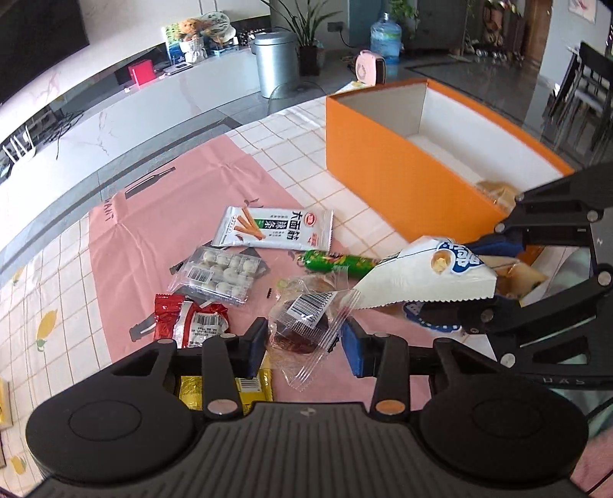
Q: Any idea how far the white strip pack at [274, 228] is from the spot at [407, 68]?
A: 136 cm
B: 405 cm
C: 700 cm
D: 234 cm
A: D
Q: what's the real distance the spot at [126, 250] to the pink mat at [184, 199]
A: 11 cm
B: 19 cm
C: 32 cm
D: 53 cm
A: A
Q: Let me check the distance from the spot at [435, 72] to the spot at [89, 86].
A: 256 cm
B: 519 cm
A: A
